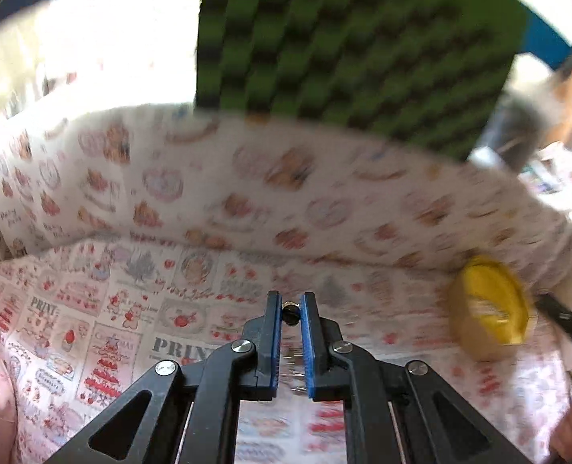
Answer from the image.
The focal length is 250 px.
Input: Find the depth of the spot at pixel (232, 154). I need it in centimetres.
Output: It's about 16.8cm away.
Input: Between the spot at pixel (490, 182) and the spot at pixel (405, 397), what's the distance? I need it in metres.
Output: They're about 0.224m apart.
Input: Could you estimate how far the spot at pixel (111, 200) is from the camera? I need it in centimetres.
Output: Approximately 19.3cm.
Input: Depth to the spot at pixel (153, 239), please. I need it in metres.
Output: The spot at pixel (153, 239) sits about 0.229m away.
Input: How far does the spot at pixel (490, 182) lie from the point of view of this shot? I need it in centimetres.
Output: Depth: 17.6cm.
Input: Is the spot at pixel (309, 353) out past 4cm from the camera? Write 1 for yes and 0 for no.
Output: 1
